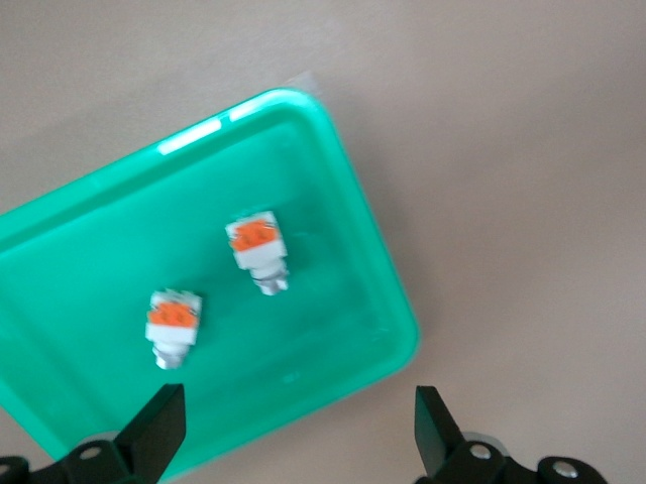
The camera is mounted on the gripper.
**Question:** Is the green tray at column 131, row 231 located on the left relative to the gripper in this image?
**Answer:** yes

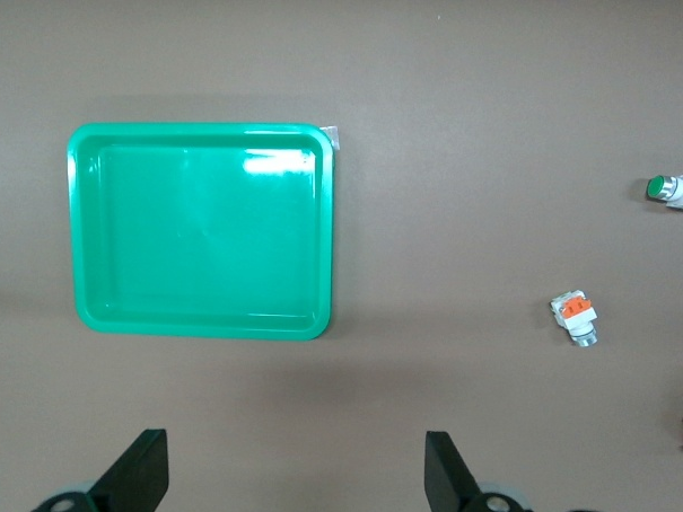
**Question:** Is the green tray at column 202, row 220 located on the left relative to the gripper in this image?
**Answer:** yes

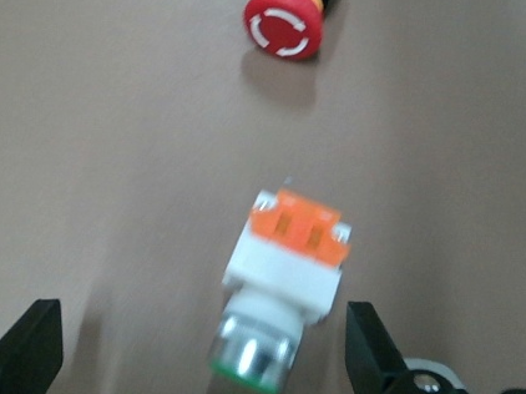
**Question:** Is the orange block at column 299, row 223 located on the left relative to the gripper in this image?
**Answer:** no

